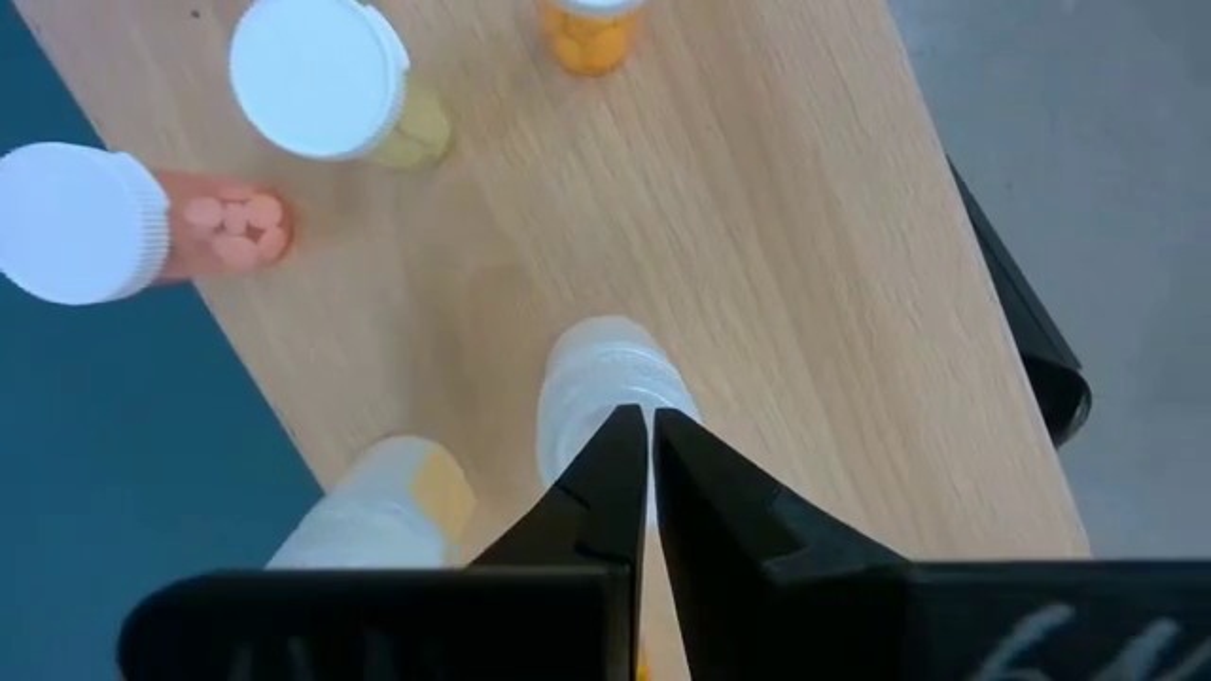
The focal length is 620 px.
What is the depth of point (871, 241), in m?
0.170
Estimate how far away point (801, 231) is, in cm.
16.8
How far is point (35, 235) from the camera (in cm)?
10.2
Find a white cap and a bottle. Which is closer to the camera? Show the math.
White cap: pixel (86, 237), depth ~ 10.3 cm
Bottle: pixel (591, 27), depth ~ 13.3 cm
Depths: 10.3 < 13.3
Closer to the camera: white cap
